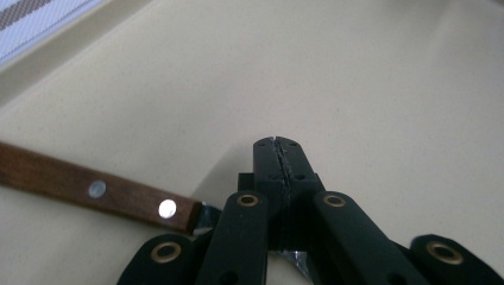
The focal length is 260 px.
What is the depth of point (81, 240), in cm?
10.0
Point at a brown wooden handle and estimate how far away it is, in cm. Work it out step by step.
Pixel: (33, 172)
Endpoints: (91, 207), (101, 173)
Size in pixels = sqrt((101 - 91)**2 + (207 - 173)**2) = 35 px
Actual size ~ 1.4 cm
Depth = focal length * actual size / size in pixels = 260 * 1.4 / 35 = 10.4 cm
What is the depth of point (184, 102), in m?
0.132
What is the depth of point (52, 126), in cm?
11.6
